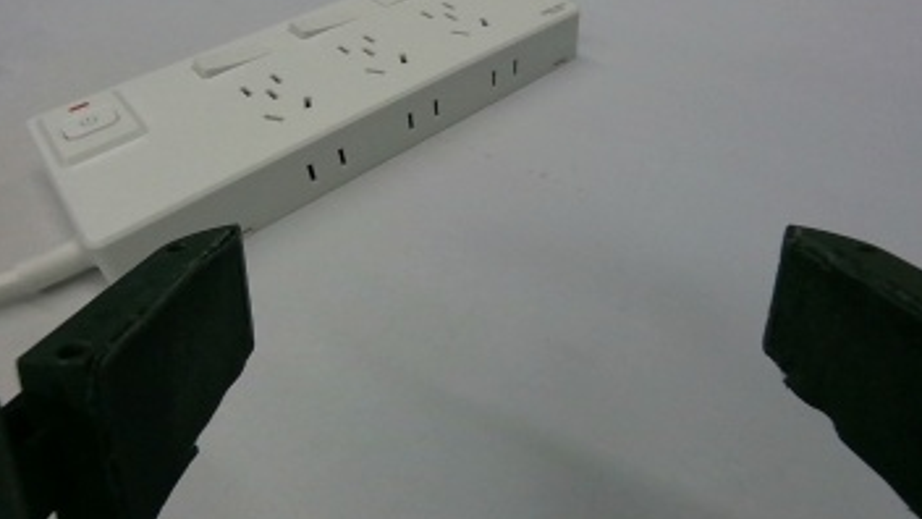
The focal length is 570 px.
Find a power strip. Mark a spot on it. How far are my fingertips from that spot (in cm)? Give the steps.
Where the fingertips would meet: at (499, 242), depth ≈ 11.2 cm
Power strip: at (305, 114), depth ≈ 20.1 cm
Forward = object depth − fingertip depth = 20.1 − 11.2 = 8.9 cm
Right of the fingertips ≈ -6.2 cm
Down from the fingertips ≈ -4.0 cm
Total distance = √(forward² + right² + down²) = √(8.9² + (-6.2)² + (-4.0)²) = 11.6 cm
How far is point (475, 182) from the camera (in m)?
0.21
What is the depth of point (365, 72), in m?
0.22
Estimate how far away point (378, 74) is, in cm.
21.8
